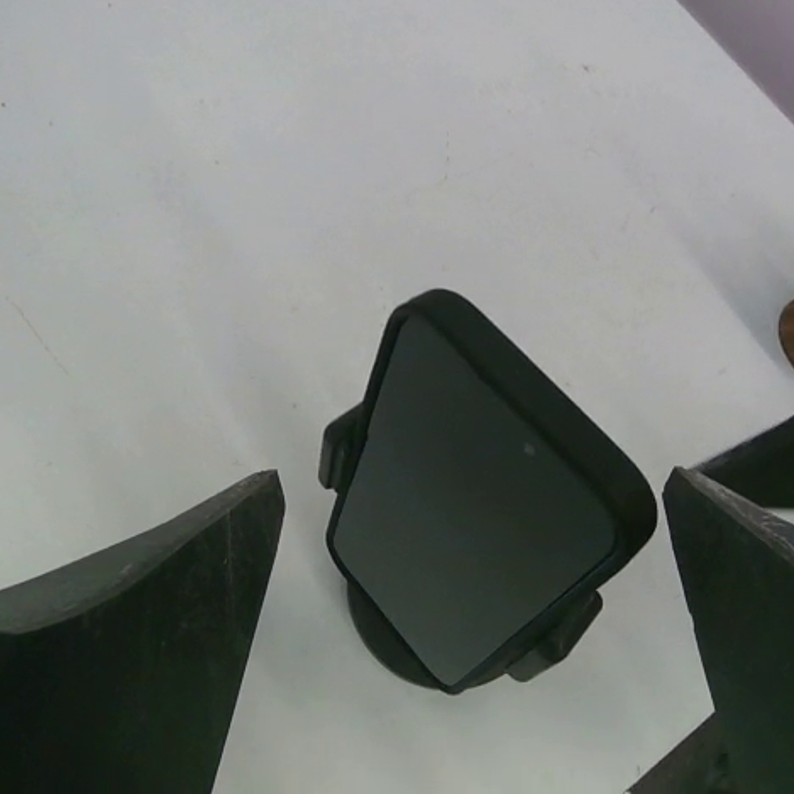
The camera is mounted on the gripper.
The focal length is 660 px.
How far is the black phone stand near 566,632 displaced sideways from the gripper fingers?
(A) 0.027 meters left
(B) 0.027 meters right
(B)

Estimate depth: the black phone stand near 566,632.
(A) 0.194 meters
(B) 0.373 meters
(A)

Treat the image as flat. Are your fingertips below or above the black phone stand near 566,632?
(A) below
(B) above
(B)

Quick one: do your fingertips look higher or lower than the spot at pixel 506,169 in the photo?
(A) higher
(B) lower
(B)

